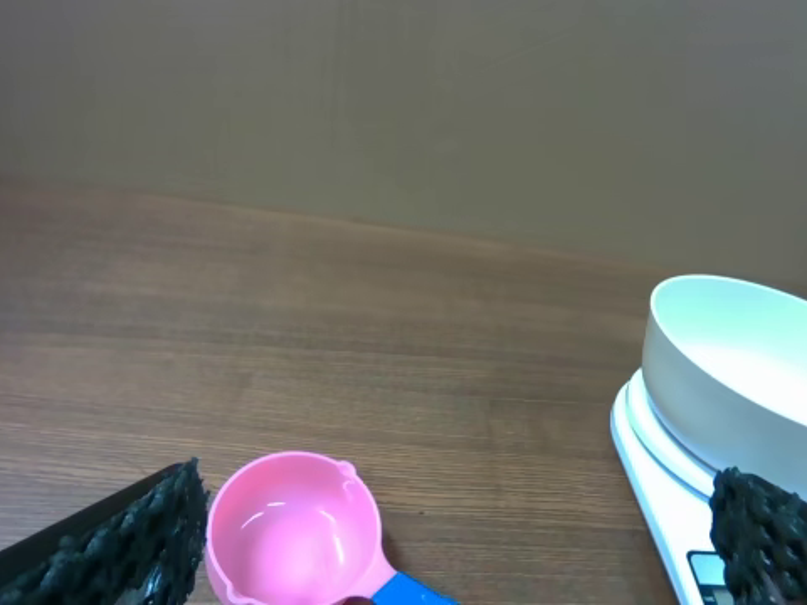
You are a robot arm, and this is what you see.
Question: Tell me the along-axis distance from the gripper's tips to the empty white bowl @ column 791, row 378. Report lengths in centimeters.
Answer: Around 24.7 cm to go.

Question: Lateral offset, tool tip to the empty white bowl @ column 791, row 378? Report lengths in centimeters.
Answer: 22.3 cm to the right, more or less.

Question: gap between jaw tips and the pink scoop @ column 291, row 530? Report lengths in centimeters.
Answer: About 20.0 cm from the pink scoop @ column 291, row 530.

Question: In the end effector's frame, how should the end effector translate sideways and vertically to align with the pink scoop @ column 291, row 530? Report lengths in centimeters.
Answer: You'd move 8.6 cm to the left and 14.0 cm down.

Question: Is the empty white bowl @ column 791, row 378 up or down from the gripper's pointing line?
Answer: Move the gripper down.

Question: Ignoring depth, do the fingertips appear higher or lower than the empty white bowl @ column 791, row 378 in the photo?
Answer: The fingertips are lower in the photo.

